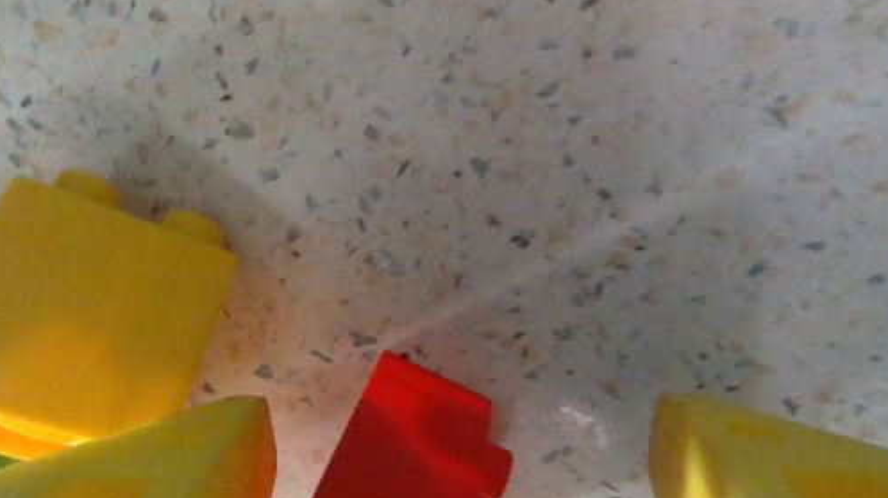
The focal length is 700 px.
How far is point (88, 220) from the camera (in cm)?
9.3
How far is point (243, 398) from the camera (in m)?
0.088
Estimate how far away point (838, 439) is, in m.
0.074
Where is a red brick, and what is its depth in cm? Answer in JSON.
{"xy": [395, 495], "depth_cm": 8.3}
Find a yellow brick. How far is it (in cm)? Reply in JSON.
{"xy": [56, 316], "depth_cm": 8.6}
